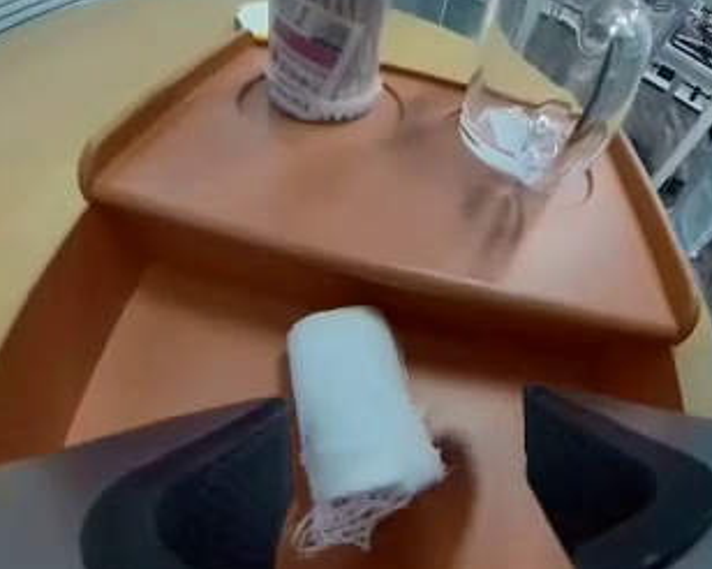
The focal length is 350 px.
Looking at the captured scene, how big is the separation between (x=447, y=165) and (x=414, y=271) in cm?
5.9

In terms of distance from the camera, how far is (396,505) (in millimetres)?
109

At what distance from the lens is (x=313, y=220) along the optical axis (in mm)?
119

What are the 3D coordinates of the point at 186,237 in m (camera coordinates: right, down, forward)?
(-0.064, -0.016, 0.125)

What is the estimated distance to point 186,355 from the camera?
0.511 ft

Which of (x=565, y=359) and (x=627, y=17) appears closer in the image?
(x=627, y=17)

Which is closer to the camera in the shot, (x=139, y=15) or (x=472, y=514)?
(x=472, y=514)

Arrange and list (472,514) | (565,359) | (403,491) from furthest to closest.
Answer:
1. (565,359)
2. (472,514)
3. (403,491)

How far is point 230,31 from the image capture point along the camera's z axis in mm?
350

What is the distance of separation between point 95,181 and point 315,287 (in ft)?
0.31

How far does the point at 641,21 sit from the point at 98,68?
1.484 ft

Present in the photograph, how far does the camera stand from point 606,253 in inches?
4.76

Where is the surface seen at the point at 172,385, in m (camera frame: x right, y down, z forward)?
(-0.081, 0.046, 0.149)

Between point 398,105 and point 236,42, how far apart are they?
0.10 metres

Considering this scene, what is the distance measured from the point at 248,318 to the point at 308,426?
0.07m

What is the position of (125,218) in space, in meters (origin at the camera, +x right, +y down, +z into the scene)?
(-0.093, -0.023, 0.127)

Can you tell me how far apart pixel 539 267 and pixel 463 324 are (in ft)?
0.12

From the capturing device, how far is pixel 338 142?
0.466 ft

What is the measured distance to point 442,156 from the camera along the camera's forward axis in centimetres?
14.3

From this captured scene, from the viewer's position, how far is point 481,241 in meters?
0.12

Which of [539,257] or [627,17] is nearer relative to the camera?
[627,17]

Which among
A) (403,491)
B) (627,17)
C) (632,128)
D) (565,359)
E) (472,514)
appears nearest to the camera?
(627,17)

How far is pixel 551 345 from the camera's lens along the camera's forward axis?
5.57 inches
